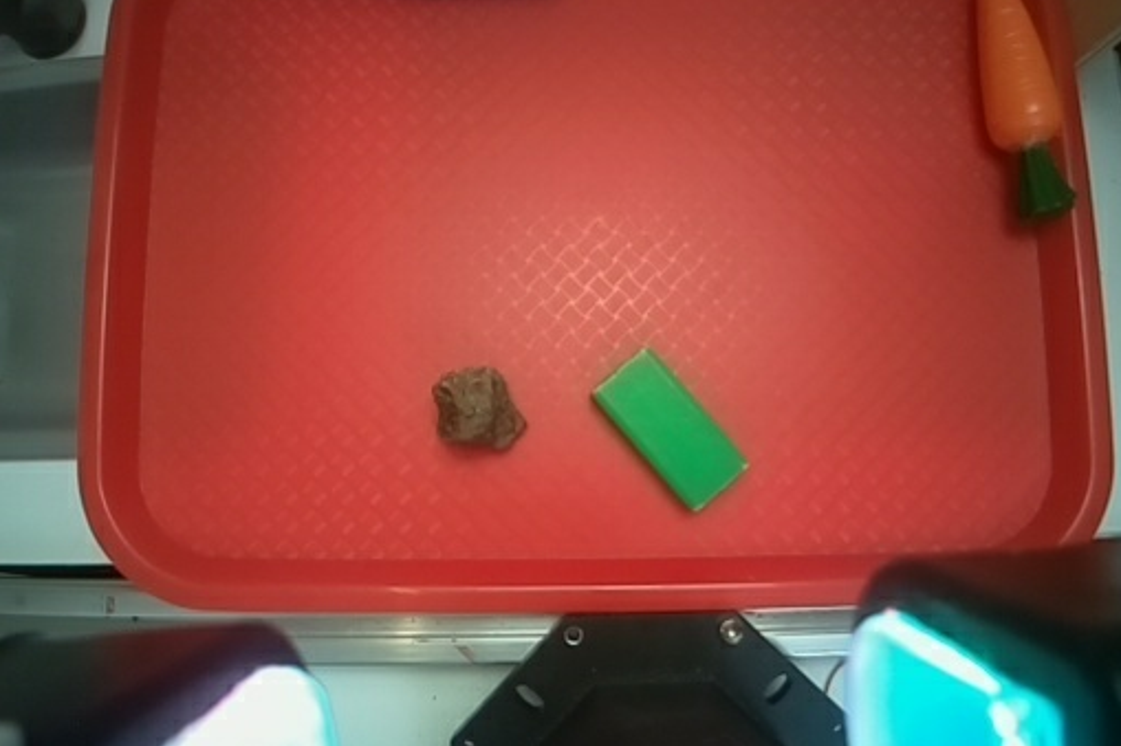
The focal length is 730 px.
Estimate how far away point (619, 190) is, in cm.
32.0
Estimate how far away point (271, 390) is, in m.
0.311
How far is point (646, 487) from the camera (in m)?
0.311
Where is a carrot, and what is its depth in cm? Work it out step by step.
Pixel: (1016, 56)
Endpoints: (981, 90), (1051, 80)
Size in the image = sqrt((1051 - 981)^2 + (90 - 80)^2) = 71 px
Real size: about 3.0 cm
Depth = focal length * real size / size in the image = 730 * 3.0 / 71 = 30.8 cm
